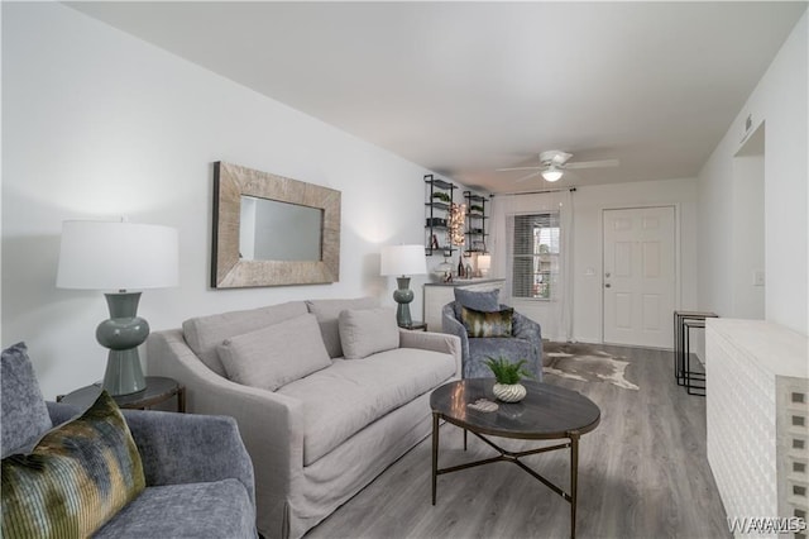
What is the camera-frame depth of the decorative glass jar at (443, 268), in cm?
512.1
